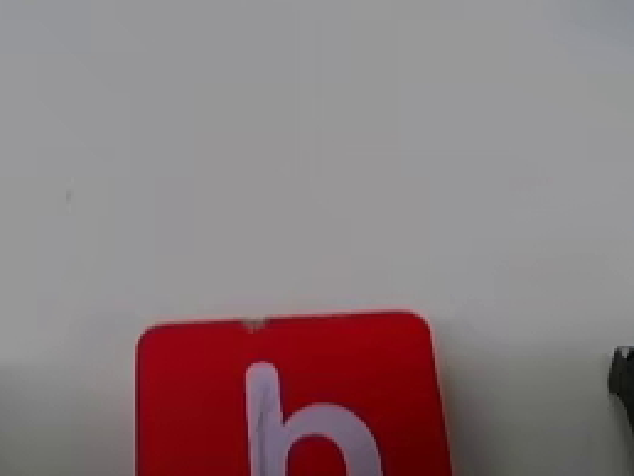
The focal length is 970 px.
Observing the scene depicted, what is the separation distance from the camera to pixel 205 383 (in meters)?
0.097

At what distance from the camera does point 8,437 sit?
100 millimetres

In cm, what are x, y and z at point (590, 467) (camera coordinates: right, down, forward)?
(2.8, 2.4, 10.4)

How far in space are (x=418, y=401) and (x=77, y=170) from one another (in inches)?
2.00

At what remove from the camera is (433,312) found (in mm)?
111

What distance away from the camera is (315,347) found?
10.0 cm

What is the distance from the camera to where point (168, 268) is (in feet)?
0.364

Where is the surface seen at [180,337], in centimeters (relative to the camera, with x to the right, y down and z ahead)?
(-1.4, 1.0, 9.9)

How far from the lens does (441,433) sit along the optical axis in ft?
0.319

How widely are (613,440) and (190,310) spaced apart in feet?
0.155

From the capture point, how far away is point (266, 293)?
0.111 meters

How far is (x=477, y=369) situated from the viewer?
0.354 feet

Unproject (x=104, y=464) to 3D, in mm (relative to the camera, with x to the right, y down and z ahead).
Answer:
(-22, 24, 99)

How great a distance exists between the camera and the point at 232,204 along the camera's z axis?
116 millimetres
